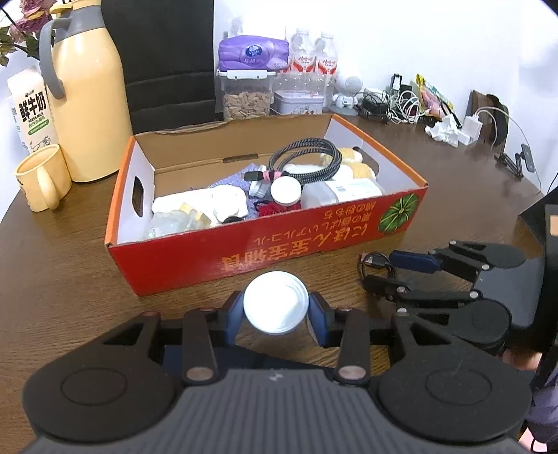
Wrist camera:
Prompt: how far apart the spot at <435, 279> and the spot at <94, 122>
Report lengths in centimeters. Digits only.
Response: 51.4

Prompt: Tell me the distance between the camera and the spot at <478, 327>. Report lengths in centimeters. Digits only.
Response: 12.4

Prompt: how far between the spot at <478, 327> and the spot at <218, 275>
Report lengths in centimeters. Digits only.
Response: 21.6

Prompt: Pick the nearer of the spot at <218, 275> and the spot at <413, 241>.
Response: spot at <218, 275>

